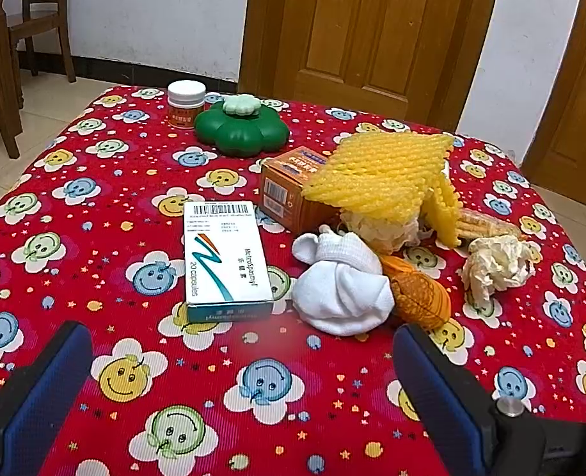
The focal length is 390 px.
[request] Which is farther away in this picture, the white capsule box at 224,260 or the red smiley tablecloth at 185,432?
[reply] The more distant is the white capsule box.
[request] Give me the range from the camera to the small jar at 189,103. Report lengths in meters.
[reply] Close to 0.377 m.
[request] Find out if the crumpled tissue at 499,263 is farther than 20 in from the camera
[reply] no
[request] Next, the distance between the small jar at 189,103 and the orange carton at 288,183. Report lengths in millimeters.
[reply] ~178 mm
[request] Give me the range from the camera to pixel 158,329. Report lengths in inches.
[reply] 8.3 in or so.
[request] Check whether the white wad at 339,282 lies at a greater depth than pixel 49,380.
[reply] yes
